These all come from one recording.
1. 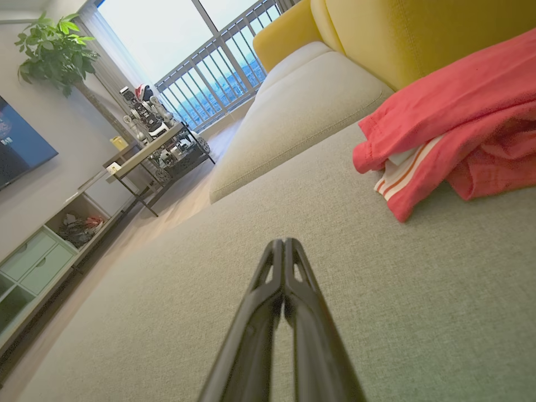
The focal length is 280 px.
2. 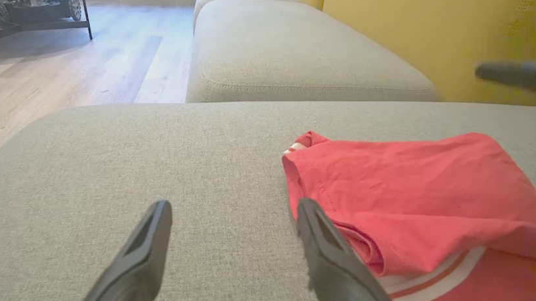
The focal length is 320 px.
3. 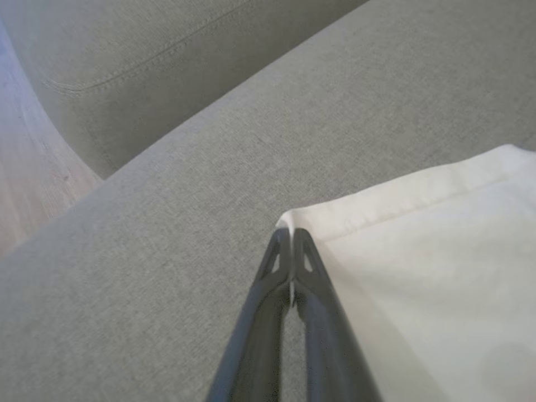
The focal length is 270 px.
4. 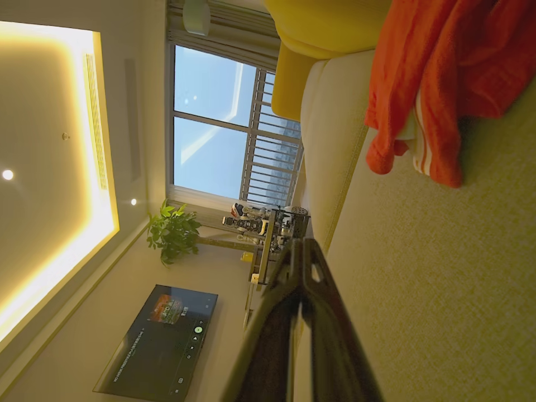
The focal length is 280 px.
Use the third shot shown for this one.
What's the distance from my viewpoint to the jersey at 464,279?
The jersey at 464,279 sits 0.106 m from the camera.

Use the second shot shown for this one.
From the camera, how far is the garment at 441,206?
The garment at 441,206 is at a depth of 0.253 m.

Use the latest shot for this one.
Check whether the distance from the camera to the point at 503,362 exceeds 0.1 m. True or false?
true

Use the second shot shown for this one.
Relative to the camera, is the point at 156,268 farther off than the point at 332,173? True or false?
false

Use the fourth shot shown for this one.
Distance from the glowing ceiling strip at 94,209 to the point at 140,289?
The estimated distance from the glowing ceiling strip at 94,209 to the point at 140,289 is 1.105 m.

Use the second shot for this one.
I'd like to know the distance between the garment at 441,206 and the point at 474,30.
The actual distance between the garment at 441,206 and the point at 474,30 is close to 0.648 m.

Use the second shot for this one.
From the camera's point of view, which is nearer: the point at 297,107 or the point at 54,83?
For the point at 297,107 versus the point at 54,83, closer to the camera is the point at 297,107.

